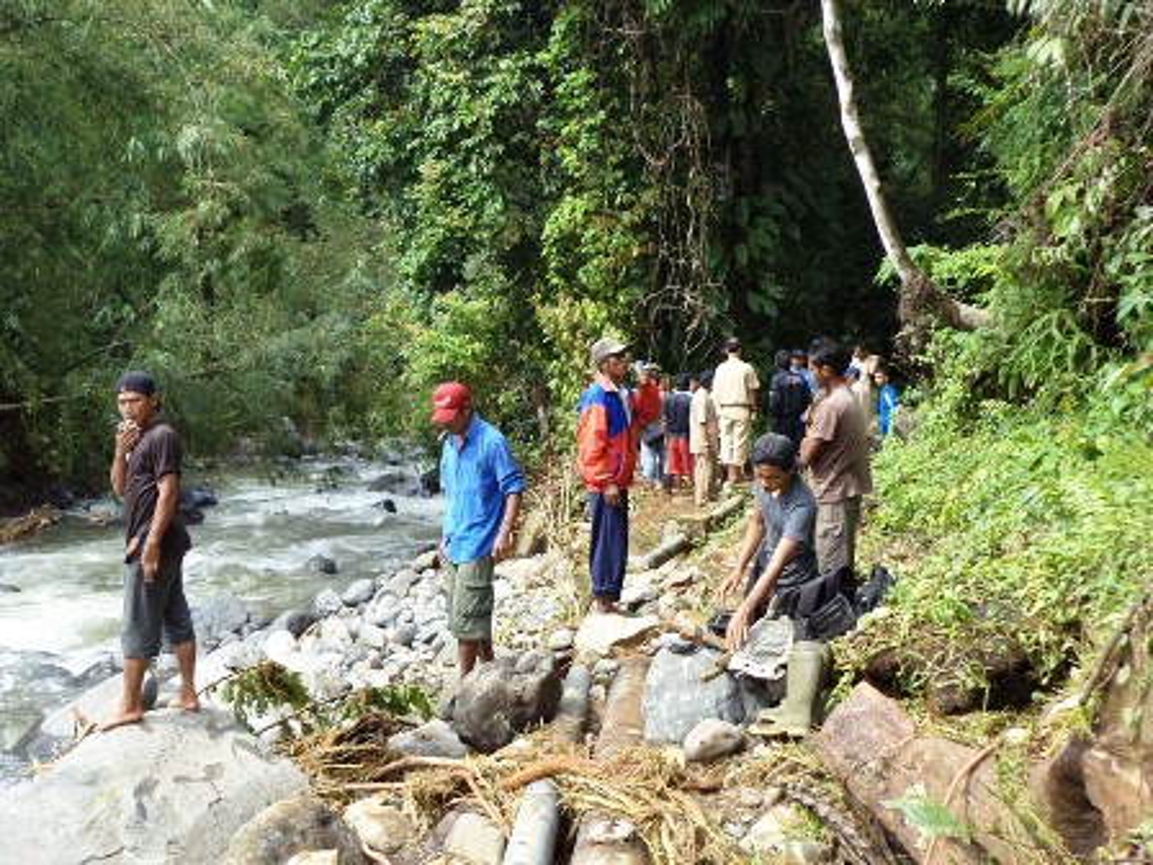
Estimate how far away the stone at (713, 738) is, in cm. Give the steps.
Endpoints: (682, 741), (743, 741)
True span ≈ 27.2 cm
Span in the image = 743 - 682 = 61 px
Focal length ≈ 1160 px
Distance = focal length × true span / span in the image = 1160 × 27.2 / 61 = 517.2 cm
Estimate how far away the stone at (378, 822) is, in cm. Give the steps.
Endpoints: (360, 799), (399, 850)
True span ≈ 28.7 cm
Span in the image = √((399 - 360)² + (850 - 799)²) = 64 px
Distance = focal length × true span / span in the image = 1160 × 28.7 / 64 = 520.2 cm
